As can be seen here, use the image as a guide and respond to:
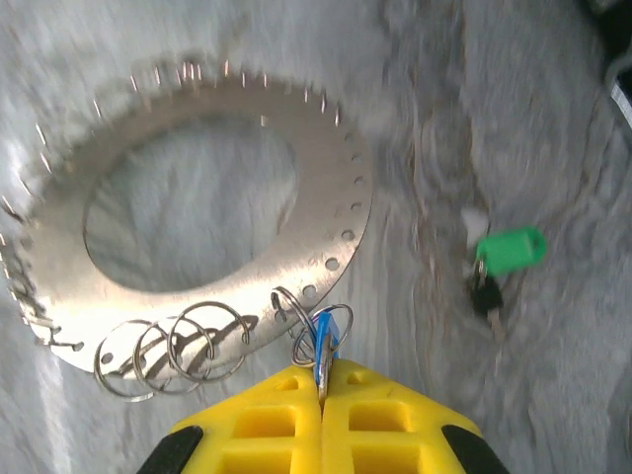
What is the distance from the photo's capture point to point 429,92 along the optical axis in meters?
0.228

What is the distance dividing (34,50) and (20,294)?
11.4 cm

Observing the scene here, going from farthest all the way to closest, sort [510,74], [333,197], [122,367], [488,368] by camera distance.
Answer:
[510,74] > [488,368] > [333,197] > [122,367]

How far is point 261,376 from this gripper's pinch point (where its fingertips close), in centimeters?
10.1

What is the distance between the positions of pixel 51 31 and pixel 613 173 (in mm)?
337

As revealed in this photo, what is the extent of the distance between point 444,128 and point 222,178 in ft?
0.434

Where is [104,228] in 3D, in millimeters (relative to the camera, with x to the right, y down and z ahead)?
(-98, -4, 176)

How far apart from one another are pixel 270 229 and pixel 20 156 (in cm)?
11.7

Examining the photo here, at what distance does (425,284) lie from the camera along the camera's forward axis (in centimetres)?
21.2

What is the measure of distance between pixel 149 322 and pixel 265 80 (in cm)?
12.8

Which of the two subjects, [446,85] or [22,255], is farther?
[446,85]

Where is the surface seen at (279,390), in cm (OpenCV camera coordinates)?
(-0.7, 3.1, 7.7)

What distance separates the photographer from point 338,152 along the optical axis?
0.180m

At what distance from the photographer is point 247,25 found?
20.6cm

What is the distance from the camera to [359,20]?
0.731ft

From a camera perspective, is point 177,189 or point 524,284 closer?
point 177,189

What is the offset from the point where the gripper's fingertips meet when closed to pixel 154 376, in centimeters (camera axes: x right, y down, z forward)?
(-6.0, 1.5, 4.5)

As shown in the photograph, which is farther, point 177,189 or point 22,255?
point 177,189

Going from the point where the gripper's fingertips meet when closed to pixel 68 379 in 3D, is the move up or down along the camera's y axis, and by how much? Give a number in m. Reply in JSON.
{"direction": "down", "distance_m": 0.026}

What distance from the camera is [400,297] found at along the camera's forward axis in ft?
0.681

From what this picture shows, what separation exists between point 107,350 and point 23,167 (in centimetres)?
9.6

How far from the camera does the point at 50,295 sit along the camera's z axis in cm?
15.0

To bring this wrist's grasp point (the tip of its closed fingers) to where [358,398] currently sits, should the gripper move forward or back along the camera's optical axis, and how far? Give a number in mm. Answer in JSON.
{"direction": "back", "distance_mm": 21}

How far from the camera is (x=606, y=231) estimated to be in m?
0.248

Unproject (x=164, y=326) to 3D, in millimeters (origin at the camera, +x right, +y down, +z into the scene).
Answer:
(-59, 34, 147)

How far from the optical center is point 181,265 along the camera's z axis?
18.3 centimetres

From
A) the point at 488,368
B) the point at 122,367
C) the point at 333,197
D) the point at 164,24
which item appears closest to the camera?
the point at 122,367
